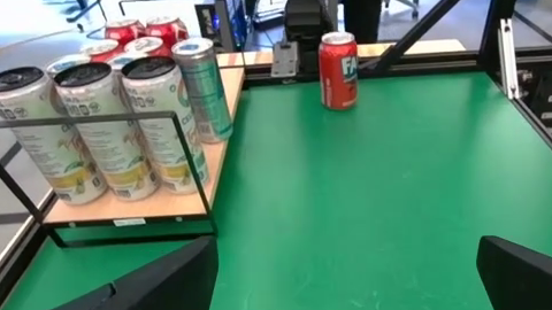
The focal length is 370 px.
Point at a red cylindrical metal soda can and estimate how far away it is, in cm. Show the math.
Location: (124, 30)
Opposite edges: (105, 33), (144, 33)
Size in the image = 144 − 105 = 39 px
Real size ≈ 5.7 cm
Depth = focal length × real size / size in the image = 370 × 5.7 / 39 = 54.1 cm
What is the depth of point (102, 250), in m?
0.463
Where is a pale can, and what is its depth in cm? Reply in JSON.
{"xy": [153, 79], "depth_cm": 36.5}
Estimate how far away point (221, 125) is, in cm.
53.2
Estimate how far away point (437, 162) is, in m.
0.559
